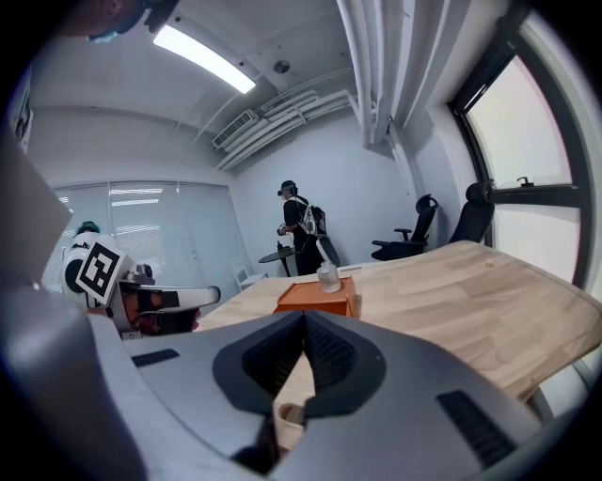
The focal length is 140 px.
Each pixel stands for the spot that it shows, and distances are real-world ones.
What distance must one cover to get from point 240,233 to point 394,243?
8.952 ft

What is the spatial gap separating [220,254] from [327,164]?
7.864 ft

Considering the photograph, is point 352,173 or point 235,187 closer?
point 352,173

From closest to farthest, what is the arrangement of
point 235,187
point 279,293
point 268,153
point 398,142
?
point 279,293, point 398,142, point 268,153, point 235,187

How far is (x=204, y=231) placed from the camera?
2136 mm

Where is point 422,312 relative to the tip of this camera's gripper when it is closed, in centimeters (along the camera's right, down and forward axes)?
(32.2, 13.9, 17.9)

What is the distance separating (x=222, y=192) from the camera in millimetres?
2592

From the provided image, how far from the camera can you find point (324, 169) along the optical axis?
2174 mm

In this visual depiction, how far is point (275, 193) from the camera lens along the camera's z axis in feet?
8.31

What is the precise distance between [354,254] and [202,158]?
10.893 feet

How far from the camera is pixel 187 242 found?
1.84m

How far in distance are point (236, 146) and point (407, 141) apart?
106.14 inches

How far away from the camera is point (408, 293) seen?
38.3 centimetres

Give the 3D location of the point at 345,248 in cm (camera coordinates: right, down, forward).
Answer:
(68.9, 14.1, 225.4)

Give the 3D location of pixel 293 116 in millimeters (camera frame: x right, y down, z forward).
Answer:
(-157, -1892, 1783)

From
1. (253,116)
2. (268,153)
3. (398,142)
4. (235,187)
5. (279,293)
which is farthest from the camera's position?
(235,187)

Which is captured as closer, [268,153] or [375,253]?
[375,253]

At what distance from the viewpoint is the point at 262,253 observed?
2808mm

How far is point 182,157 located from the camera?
1.85 metres

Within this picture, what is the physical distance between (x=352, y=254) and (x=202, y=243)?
8.090 feet

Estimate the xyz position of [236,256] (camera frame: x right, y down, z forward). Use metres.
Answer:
(-1.305, 0.336, 2.628)

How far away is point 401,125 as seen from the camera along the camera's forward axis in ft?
4.32

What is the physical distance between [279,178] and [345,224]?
4.677 ft

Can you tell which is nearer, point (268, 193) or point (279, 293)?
point (279, 293)

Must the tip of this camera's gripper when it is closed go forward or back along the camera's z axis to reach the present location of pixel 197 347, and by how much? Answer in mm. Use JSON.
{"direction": "back", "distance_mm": 51}

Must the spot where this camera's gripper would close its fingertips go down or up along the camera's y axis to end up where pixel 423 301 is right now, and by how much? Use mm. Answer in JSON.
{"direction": "down", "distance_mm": 125}

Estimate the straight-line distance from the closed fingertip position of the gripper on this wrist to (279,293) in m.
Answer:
0.66
